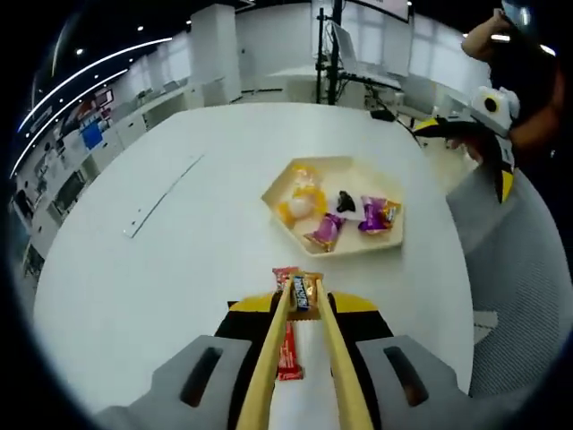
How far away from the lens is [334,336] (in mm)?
61

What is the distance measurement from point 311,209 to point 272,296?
6.77 inches

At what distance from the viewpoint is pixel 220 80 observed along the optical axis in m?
2.941

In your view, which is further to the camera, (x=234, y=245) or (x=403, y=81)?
(x=403, y=81)

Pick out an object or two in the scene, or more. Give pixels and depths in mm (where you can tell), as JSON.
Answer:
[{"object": "cream hexagonal tray", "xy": [336, 248]}, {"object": "small orange-wrapped candy bar", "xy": [303, 291], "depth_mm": 123}, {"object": "round white table", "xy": [134, 269]}]

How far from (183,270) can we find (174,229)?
0.087 m

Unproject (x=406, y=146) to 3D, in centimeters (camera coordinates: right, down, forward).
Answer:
(30.1, -18.7, 45.3)

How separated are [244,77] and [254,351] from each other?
16.875ft

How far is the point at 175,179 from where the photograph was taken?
0.360 meters

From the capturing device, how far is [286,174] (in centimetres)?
31.1

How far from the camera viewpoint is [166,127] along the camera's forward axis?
0.656 m

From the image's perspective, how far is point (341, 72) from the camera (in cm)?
62.5

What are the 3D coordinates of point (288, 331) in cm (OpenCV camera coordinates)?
(-1.2, 12.1, 16.4)

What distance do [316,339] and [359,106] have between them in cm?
274.5

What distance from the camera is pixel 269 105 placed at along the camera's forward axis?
708mm

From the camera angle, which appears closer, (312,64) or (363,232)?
(363,232)

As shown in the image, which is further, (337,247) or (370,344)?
(337,247)

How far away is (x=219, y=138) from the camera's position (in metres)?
0.492
